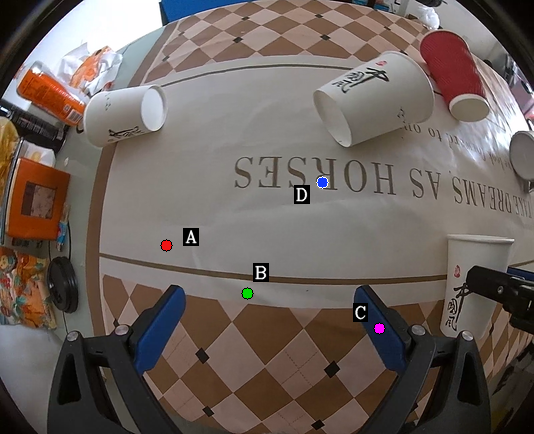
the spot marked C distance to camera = 8cm
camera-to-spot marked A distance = 18cm
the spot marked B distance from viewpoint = 16cm
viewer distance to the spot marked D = 16cm
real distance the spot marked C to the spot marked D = 12cm
